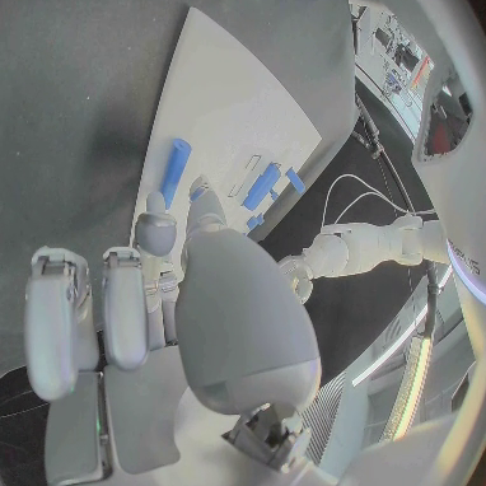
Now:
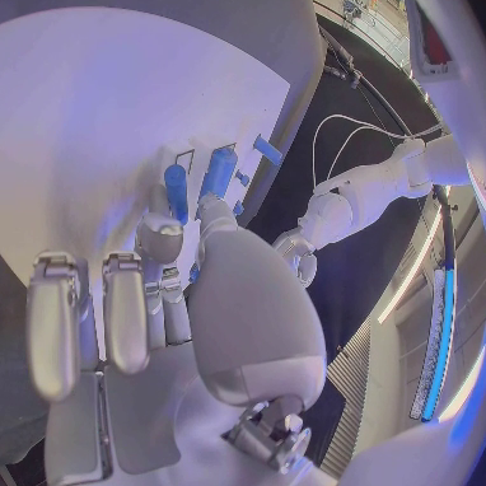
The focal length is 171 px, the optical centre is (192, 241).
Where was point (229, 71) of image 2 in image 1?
[291, 116]
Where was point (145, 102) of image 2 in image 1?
[253, 115]
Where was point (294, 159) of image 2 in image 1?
[309, 200]
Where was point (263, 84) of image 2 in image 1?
[306, 131]
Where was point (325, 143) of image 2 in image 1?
[338, 195]
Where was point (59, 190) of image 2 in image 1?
[202, 134]
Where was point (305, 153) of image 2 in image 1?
[320, 198]
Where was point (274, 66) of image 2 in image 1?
[315, 121]
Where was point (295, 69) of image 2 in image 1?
[329, 126]
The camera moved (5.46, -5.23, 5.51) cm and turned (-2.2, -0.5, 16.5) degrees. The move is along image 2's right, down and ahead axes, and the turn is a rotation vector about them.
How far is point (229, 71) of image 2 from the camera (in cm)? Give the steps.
Match in image 1: (291, 116)
Lens distortion: too large to triangulate
Estimated depth ≈ 11.2 cm
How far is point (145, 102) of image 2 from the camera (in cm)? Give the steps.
Match in image 1: (253, 115)
Lens distortion: too large to triangulate
Estimated depth ≈ 8.1 cm
